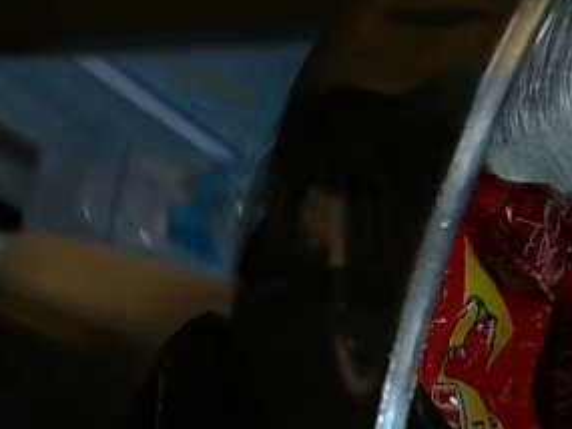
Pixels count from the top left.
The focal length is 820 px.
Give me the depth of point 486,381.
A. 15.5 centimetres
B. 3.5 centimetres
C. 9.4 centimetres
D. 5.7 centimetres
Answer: A.
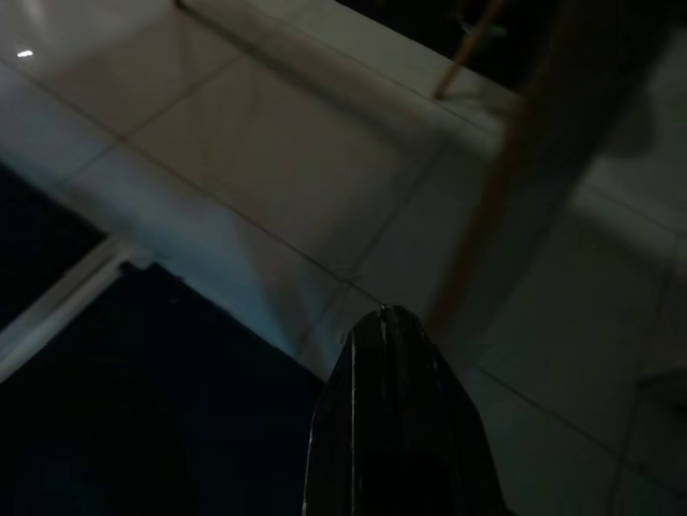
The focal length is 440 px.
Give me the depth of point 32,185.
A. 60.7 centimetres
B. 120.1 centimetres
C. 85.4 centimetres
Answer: C.
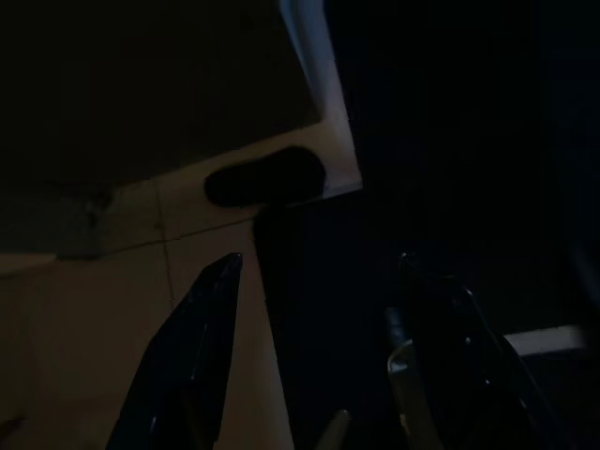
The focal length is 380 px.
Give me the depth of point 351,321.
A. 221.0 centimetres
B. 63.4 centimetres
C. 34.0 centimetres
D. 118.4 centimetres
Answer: B.
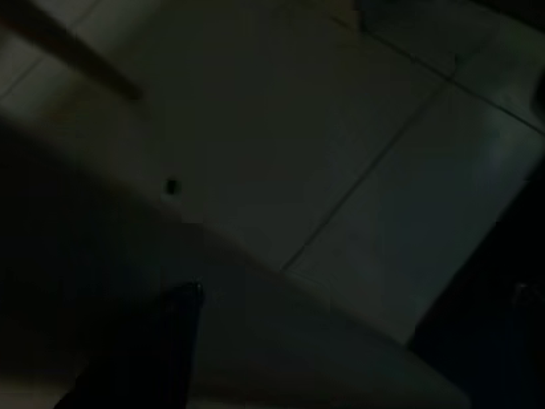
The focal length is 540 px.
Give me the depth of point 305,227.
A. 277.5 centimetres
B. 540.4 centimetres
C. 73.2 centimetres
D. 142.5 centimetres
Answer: C.
